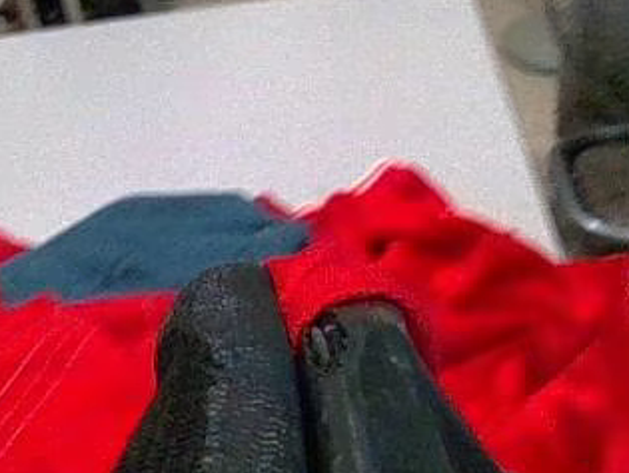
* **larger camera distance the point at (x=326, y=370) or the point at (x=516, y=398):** The point at (x=516, y=398)
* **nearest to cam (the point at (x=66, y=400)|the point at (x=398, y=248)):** The point at (x=66, y=400)
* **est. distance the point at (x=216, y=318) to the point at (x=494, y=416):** 23 centimetres
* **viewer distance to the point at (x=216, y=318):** 7 centimetres
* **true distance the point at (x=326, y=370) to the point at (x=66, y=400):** 20 centimetres
